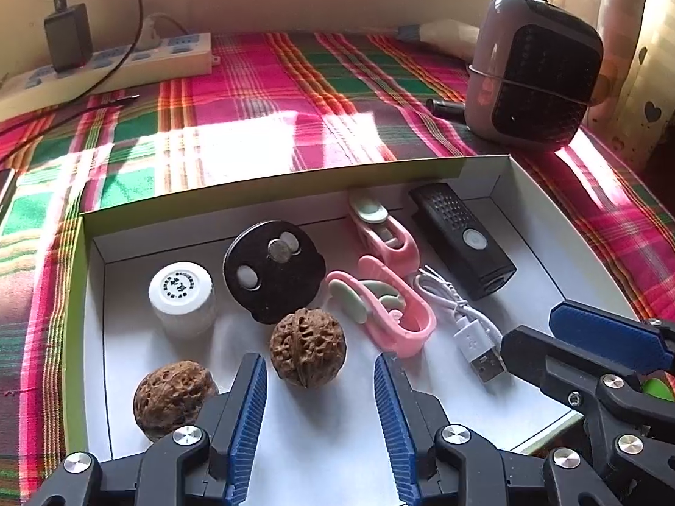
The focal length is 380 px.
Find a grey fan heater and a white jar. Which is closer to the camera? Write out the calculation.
Grey fan heater: pixel (533, 67), depth ≈ 22.4 cm
White jar: pixel (183, 299), depth ≈ 14.1 cm
Depths: 14.1 < 22.4
Closer: white jar
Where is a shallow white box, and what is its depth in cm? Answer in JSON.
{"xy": [533, 195], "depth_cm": 19.5}
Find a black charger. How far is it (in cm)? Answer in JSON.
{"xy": [69, 38], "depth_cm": 25.8}
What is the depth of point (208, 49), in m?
0.308
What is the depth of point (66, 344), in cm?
10.5
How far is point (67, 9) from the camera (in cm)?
24.2
